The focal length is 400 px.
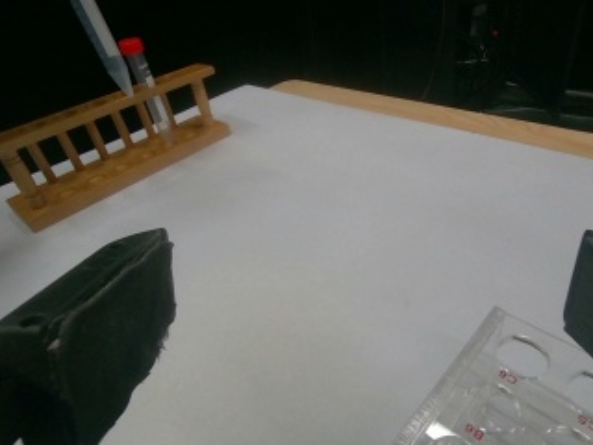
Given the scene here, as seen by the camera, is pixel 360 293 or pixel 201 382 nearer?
pixel 201 382

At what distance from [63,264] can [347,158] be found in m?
0.28

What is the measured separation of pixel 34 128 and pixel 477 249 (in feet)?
1.28

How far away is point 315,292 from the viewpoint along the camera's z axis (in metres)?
0.28

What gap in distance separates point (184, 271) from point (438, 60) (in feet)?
4.75

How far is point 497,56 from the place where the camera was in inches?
71.65

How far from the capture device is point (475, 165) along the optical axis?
1.209 feet

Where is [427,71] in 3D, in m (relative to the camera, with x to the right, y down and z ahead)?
(0.494, -0.570, 1.481)

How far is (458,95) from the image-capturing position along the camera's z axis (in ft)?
5.44

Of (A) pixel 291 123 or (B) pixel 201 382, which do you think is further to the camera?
(A) pixel 291 123

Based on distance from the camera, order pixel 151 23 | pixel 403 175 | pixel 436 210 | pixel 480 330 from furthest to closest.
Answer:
pixel 151 23, pixel 403 175, pixel 436 210, pixel 480 330

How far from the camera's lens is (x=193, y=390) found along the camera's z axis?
9.12 inches

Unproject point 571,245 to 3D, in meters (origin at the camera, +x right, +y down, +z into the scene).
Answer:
(0.193, 0.016, 0.267)

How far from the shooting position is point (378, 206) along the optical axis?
34.3 cm

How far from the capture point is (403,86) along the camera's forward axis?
155.3 centimetres

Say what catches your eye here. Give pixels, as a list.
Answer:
- clear plastic tray (529, 390)
- wooden rack (102, 139)

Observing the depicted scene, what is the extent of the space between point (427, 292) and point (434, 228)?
6.7 cm

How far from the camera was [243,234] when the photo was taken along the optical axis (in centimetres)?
34.2
